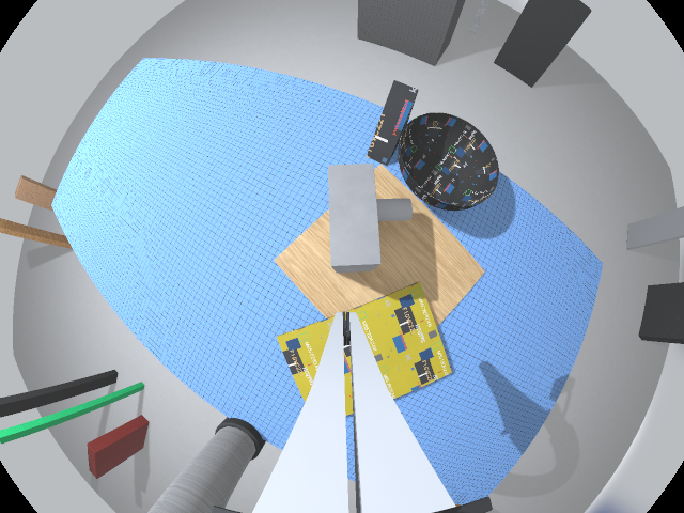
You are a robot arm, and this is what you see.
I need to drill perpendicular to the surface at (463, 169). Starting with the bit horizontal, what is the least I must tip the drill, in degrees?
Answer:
Approx. 45°
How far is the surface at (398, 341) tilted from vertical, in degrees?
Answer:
Approx. 90°
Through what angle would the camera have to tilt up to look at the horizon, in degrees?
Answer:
Approx. 82°
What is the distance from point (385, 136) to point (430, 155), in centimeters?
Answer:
Approx. 9.3 cm
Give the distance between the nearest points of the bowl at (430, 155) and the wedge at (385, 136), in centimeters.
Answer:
Approx. 0.9 cm
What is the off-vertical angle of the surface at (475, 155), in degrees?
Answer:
Approx. 24°
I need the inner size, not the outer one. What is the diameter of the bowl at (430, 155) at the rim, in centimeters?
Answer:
Approx. 16.1 cm
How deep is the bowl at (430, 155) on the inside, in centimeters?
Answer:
Approx. 7.8 cm
